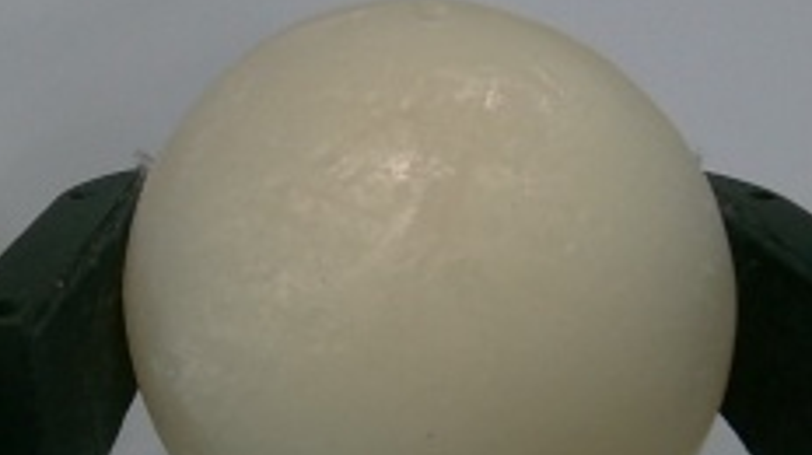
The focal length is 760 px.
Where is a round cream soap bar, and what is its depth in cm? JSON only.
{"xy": [435, 295], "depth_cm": 6.7}
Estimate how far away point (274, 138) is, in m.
0.075
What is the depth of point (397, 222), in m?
0.069
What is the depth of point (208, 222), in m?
0.074
